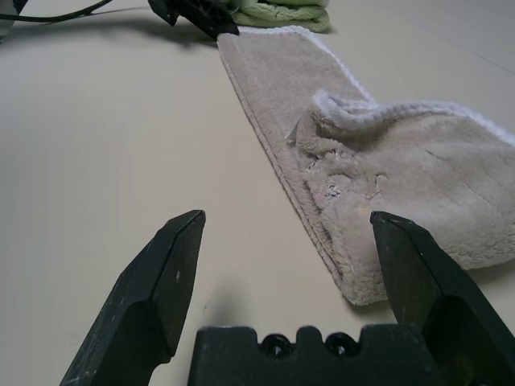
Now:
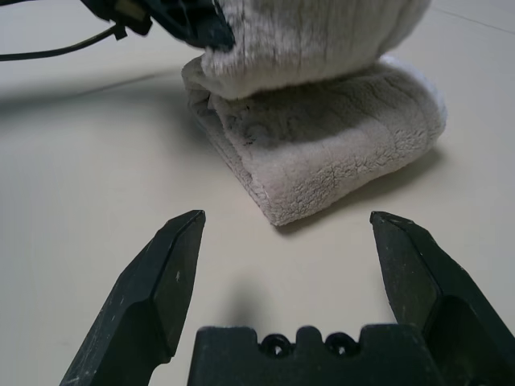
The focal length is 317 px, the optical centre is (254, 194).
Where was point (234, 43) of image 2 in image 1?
moved
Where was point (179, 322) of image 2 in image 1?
on the gripper
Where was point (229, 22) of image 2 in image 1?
moved
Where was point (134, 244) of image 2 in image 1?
hidden
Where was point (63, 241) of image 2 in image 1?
[100, 271]
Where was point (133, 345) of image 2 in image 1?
on the gripper
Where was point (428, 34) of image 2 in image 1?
[503, 94]
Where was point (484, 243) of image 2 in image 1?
out of view
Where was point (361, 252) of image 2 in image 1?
hidden
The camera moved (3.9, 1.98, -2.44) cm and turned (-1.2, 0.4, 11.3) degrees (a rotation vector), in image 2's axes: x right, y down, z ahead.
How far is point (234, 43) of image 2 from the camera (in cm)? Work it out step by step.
In image 1: it moved, so can't triangulate
Depth by eye: about 14.9 cm
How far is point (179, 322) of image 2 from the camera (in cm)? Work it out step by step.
In image 1: it moves with the camera, so can't triangulate
Depth by eye: about 9.3 cm
